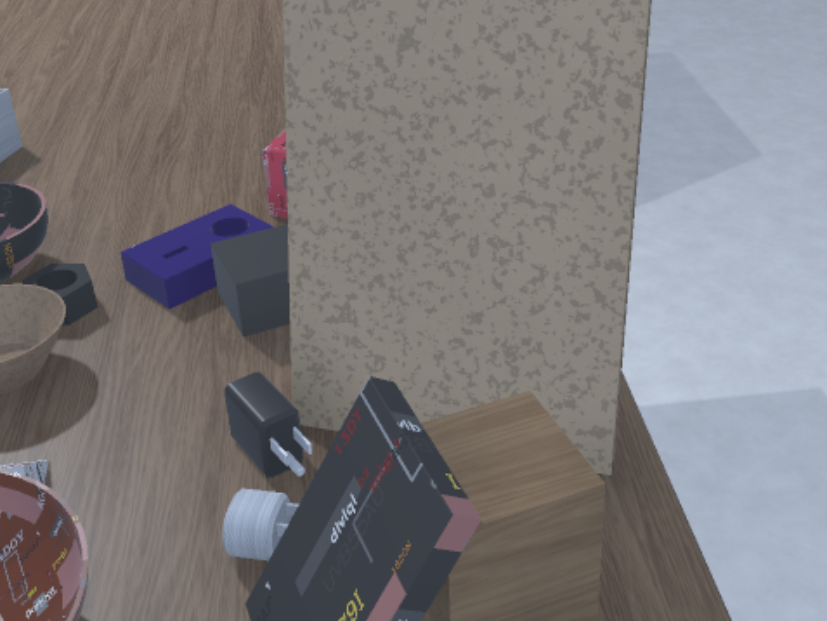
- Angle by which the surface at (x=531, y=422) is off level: 0 deg
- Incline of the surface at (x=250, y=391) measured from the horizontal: 1 deg
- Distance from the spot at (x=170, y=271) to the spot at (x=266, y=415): 181 mm
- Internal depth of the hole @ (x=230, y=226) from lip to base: 12 mm
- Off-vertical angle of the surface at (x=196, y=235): 90 deg
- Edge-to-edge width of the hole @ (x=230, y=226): 26 mm
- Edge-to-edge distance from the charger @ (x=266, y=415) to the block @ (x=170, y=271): 135 mm
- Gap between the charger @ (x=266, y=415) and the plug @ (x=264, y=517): 17 mm
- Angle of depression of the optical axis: 34 deg
